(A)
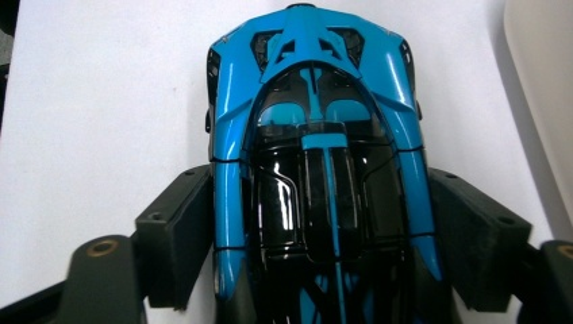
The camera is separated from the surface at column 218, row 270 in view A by 2.7 inches.
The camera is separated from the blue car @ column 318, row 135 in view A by 2.7 inches.
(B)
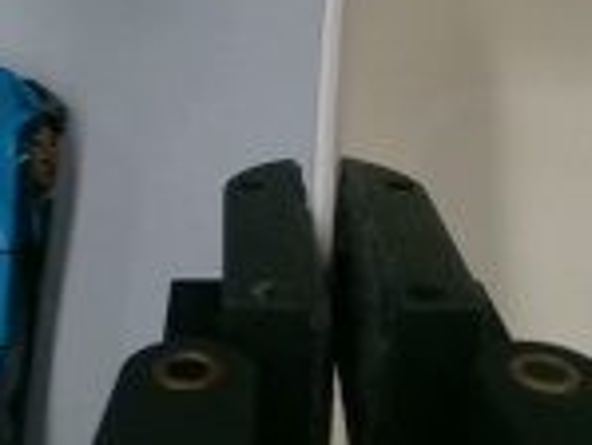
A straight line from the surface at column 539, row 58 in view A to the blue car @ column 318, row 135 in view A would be 4.7 inches long.
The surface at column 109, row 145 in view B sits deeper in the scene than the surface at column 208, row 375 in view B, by 7.2 inches.
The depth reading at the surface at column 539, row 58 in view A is 4.8 inches.
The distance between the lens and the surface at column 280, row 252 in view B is 3.3 inches.
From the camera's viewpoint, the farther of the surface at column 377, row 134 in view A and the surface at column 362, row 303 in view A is the surface at column 377, row 134 in view A.
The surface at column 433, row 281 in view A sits 2.7 inches from the camera.
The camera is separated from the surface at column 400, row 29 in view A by 5.0 inches.
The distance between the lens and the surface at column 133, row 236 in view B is 9.7 inches.
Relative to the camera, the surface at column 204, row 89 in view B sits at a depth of 10.2 inches.
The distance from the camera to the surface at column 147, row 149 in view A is 4.4 inches.
